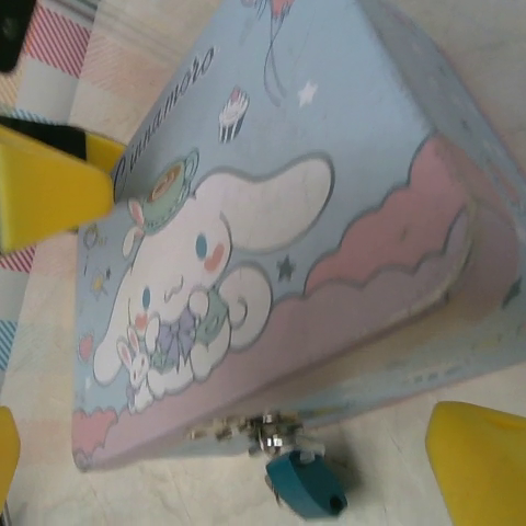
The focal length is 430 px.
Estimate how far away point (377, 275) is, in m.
0.074
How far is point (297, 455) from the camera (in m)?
0.145
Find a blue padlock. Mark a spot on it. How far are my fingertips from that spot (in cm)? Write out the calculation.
Where the fingertips would meet: pixel (220, 426), depth ≈ 9.3 cm
Blue padlock: pixel (302, 481), depth ≈ 14.1 cm
Ahead = object depth - fingertip depth = 14.1 - 9.3 = 4.8 cm
Right of the fingertips ≈ 2.8 cm
Down from the fingertips ≈ 3.6 cm
Distance = sqrt(ahead^2 + right^2 + down^2) = sqrt(4.8^2 + 2.8^2 + 3.6^2) = 6.6 cm
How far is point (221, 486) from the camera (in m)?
0.209
